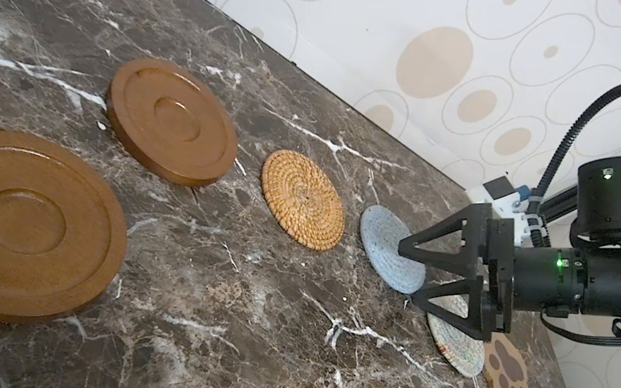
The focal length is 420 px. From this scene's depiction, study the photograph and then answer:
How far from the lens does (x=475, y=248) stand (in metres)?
0.364

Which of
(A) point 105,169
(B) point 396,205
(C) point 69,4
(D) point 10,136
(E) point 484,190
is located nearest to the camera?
(D) point 10,136

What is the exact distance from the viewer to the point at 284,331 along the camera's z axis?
0.328m

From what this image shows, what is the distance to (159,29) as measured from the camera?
41.2cm

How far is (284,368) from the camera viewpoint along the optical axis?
311mm

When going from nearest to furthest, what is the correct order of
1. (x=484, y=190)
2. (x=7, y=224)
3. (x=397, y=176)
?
1. (x=7, y=224)
2. (x=484, y=190)
3. (x=397, y=176)

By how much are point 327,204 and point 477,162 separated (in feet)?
1.441

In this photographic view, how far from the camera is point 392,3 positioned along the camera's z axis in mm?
557

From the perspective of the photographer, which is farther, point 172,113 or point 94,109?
point 172,113

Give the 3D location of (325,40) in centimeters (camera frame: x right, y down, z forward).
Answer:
(1.8, -18.2, 58.3)

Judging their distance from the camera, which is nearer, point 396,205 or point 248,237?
point 248,237

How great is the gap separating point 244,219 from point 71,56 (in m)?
0.172

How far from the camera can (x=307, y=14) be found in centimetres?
55.6

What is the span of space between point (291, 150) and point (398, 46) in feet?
0.785

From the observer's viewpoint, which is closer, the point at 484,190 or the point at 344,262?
the point at 344,262

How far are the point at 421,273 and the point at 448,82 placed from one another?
11.17 inches

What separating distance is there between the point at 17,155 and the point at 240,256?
0.527ft

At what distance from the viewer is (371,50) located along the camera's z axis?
1.968ft

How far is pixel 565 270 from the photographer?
366 millimetres

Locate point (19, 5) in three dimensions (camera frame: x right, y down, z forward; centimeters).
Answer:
(-21.0, -12.4, 32.0)

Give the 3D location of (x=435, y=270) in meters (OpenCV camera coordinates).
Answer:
(0.164, 0.097, 0.549)

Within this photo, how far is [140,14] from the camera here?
404mm

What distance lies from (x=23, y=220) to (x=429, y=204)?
51.8 centimetres
